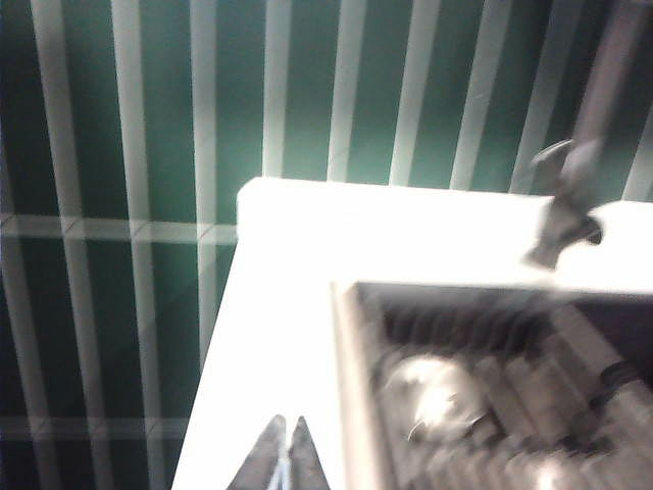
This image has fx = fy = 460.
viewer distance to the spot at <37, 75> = 48.8 cm.
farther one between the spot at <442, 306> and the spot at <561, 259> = The spot at <561, 259>.
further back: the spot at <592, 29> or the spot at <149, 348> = The spot at <149, 348>.
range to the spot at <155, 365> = 63.5 cm.
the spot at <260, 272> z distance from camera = 47.5 cm.
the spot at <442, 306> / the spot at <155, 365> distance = 40.9 cm.
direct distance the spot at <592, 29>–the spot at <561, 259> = 25.9 cm.
